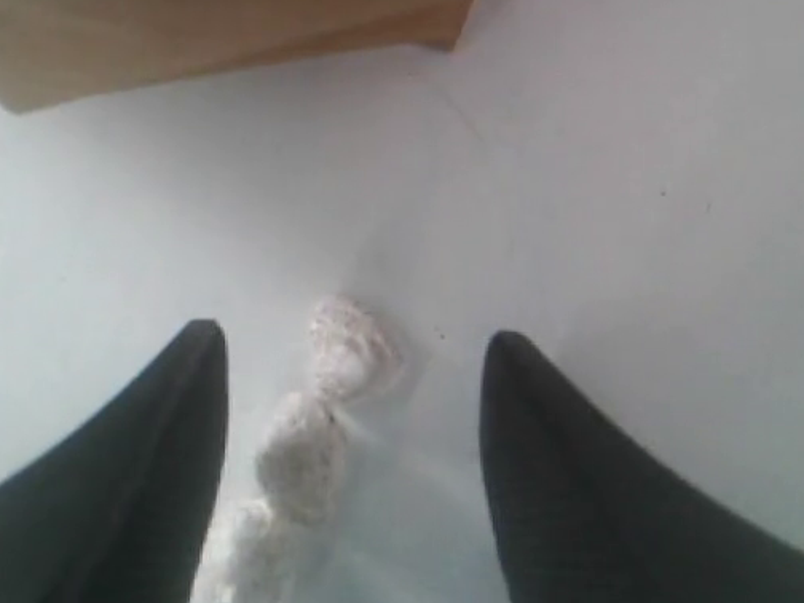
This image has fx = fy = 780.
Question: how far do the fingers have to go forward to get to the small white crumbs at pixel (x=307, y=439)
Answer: 12 millimeters

